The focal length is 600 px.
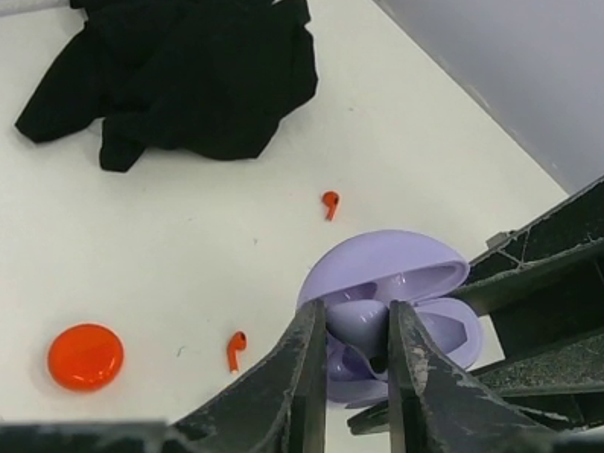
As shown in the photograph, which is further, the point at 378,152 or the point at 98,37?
the point at 378,152

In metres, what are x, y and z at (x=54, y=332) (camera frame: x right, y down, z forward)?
(-0.179, 0.077, 0.450)

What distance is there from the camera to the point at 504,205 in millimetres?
663

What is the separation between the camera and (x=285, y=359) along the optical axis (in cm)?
10.5

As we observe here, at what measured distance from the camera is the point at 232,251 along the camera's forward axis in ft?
1.744

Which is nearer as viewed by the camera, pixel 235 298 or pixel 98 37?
pixel 235 298

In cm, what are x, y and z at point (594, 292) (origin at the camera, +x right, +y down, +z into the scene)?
(9.5, 2.2, 18.4)

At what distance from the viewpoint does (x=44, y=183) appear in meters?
0.521

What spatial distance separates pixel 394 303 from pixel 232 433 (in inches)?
2.94

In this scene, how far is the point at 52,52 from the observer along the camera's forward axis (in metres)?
0.609

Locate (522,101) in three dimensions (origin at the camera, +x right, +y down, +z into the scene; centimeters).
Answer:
(30.4, -17.3, 79.2)

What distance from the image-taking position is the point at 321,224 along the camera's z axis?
0.576 meters

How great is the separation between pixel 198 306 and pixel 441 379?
416 mm

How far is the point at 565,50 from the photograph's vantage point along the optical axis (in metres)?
0.719

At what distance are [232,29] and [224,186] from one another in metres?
0.143

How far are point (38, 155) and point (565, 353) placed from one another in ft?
1.610

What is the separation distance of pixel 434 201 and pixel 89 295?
35.7 centimetres

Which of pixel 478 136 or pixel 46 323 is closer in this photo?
pixel 46 323

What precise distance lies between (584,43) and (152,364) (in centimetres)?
61.2

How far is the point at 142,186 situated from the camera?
0.546 meters

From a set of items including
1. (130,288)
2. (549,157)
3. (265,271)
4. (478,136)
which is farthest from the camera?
(549,157)

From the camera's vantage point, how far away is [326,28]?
76.5cm

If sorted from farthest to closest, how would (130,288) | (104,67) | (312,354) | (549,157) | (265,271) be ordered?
(549,157), (104,67), (265,271), (130,288), (312,354)
